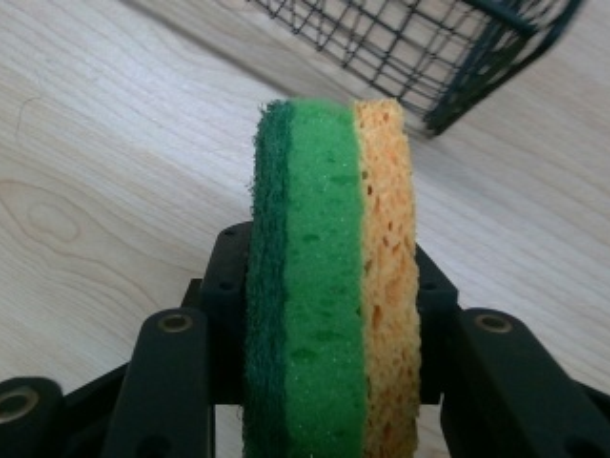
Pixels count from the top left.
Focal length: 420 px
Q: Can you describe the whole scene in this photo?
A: A black gripper is holding a layered object with dark green, bright green and yellow-orange layers above a pale wood-grain surface. Part of a dark wire mesh basket is visible at the top of the photo.
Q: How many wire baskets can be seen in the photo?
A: There is one wire basket in the photo.
Q: How far from the camera would you say point (33, 373) is, in inches? Reply in plain English.
A: The distance between the lens and point (33, 373) is 6.6 in.
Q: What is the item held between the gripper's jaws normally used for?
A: Scrubbing and washing dishes
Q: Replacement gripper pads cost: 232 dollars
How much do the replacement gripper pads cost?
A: The replacement gripper pads cost 232 dollars.
Q: If you measured from the camera, would point (405, 170) or point (395, 23) be closer? Reply in plain English.
A: Of point (405, 170) and point (395, 23), the shallower in depth is point (405, 170).
Q: If you measured from the camera, would point (265, 98) or the green-and-yellow sponge seen at (334, 277) be closer? Reply in plain English.
A: In the comparison between point (265, 98) and the green-and-yellow sponge seen at (334, 277), the closer to the camera is the green-and-yellow sponge seen at (334, 277).
